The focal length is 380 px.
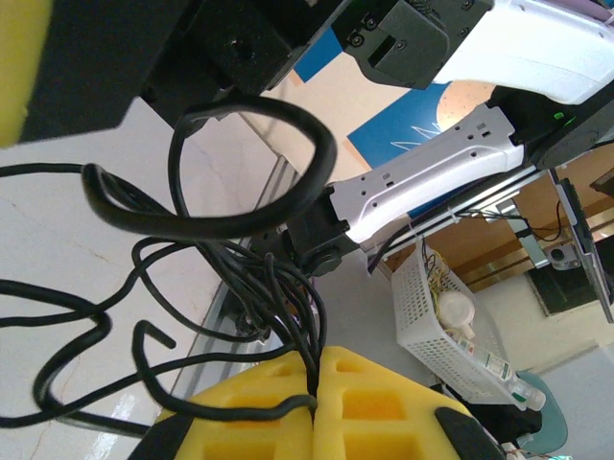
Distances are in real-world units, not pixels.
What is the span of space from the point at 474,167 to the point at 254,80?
32.7 centimetres

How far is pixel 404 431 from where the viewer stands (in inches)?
2.31

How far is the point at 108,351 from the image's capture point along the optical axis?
0.992 ft

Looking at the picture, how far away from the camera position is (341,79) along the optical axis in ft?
2.160

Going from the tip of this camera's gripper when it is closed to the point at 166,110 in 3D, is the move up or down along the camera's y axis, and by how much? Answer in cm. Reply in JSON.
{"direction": "up", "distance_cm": 7.0}

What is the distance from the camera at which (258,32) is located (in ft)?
0.317

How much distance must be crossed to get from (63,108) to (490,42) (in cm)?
24.3

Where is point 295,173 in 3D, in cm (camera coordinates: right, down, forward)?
(-2.5, -11.1, 75.6)

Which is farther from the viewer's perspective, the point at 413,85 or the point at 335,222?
the point at 335,222

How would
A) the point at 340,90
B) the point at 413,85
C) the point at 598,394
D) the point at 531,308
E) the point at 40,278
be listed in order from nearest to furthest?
1. the point at 413,85
2. the point at 40,278
3. the point at 340,90
4. the point at 598,394
5. the point at 531,308

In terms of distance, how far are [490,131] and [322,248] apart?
0.680 ft

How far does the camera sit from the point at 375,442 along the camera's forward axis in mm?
59

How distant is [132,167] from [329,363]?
0.406 metres

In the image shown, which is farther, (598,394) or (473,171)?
(598,394)

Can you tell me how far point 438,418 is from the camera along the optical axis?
61mm

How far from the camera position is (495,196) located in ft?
2.022

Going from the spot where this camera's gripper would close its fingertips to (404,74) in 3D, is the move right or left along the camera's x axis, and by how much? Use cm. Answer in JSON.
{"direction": "right", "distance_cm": 5.0}

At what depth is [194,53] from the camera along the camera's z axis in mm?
102

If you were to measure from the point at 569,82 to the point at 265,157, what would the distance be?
485 mm

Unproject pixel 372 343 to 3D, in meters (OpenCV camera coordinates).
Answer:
(0.113, 0.199, 0.656)

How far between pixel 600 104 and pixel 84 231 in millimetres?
455

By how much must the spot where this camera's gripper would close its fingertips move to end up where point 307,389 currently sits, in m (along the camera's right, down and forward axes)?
(-0.002, -0.004, -0.021)

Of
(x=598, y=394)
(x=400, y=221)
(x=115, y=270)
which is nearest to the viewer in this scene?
(x=115, y=270)

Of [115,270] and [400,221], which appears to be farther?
[400,221]

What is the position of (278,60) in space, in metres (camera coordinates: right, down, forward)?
(-0.008, -0.045, 0.099)

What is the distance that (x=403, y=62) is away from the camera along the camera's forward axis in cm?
19.3

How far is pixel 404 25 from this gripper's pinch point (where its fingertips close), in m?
0.161
